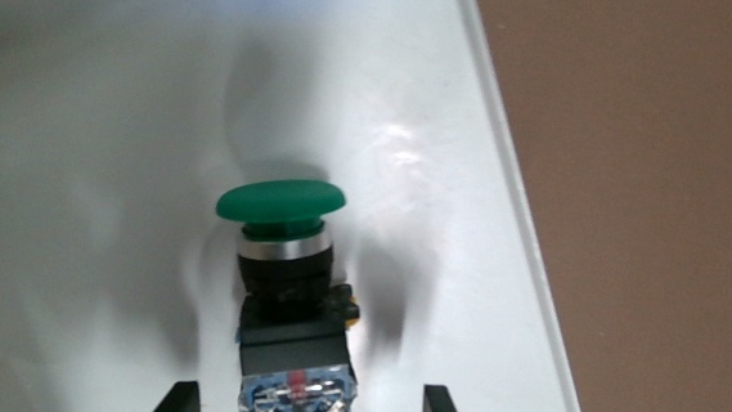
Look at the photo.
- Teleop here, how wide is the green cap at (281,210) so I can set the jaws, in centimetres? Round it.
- roughly 2 centimetres
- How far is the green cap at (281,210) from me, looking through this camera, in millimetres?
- roughly 158 millimetres
